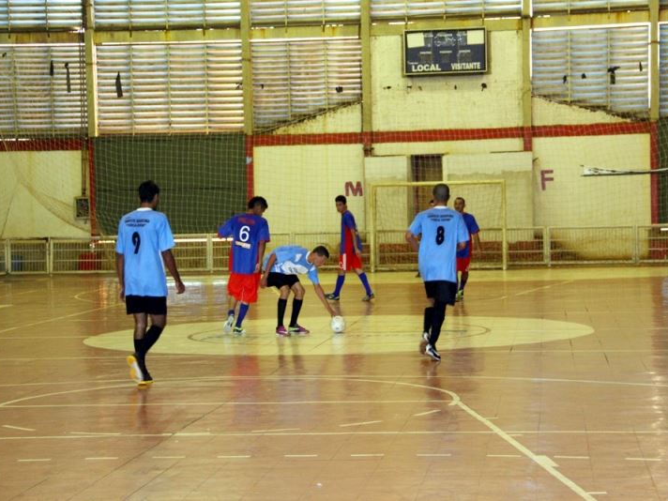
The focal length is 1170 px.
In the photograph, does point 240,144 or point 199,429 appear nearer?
point 199,429

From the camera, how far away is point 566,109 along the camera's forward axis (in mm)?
36832

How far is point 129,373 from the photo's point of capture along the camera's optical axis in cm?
1315

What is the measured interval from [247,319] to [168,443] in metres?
10.8

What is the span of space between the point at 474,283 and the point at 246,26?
14010mm

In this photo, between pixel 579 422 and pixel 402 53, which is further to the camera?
pixel 402 53

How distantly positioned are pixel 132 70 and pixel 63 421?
1159 inches

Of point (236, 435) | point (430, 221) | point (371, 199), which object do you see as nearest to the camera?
point (236, 435)

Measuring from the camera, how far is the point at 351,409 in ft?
33.8

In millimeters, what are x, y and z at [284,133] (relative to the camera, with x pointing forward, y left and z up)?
(37846, 1590, 3770)

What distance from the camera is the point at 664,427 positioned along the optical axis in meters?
9.07

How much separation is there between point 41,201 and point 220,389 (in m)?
28.2

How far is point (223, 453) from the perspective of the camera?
847 centimetres

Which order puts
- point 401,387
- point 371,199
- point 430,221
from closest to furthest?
1. point 401,387
2. point 430,221
3. point 371,199

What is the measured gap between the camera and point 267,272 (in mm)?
16658

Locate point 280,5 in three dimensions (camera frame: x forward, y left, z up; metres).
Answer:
(38.10, 1.75, 7.97)

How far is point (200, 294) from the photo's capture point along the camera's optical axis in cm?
2665

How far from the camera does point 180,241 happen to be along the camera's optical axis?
37320 mm

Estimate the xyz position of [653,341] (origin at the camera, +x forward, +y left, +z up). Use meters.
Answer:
(15.12, -4.12, -1.17)

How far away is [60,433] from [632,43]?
3055 centimetres

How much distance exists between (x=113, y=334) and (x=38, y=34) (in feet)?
75.9

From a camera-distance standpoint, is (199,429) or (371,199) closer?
(199,429)

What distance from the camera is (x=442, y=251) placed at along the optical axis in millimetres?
13818
